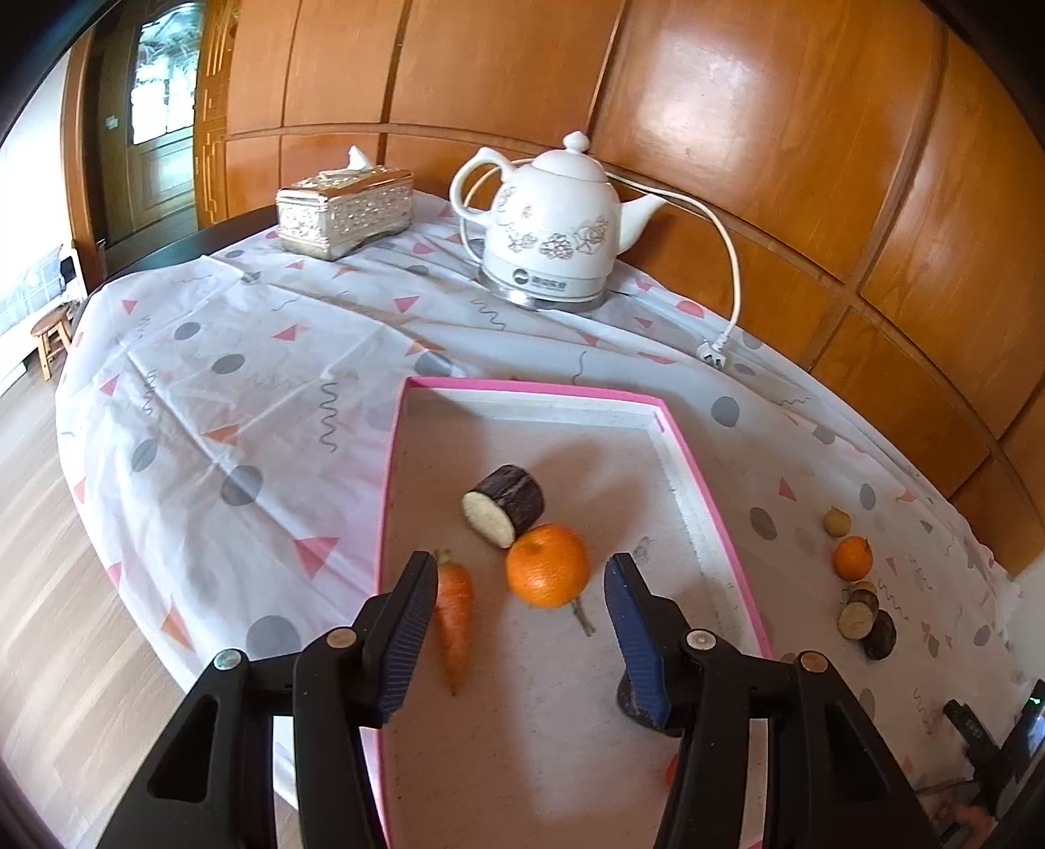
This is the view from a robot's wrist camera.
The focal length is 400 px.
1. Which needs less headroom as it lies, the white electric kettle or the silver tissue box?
the silver tissue box
